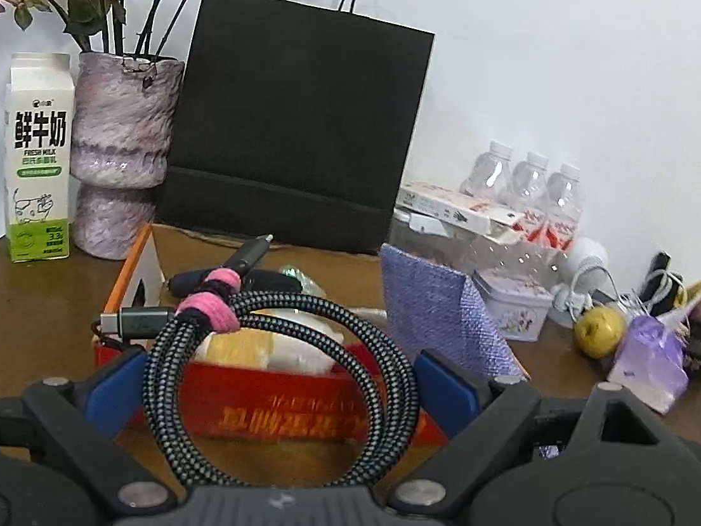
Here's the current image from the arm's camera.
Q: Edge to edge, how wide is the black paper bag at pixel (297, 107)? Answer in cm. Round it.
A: 25
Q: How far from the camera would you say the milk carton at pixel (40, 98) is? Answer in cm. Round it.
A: 44
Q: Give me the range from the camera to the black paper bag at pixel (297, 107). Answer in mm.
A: 494
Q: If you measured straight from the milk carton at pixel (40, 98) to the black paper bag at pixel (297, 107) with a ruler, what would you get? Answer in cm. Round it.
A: 28
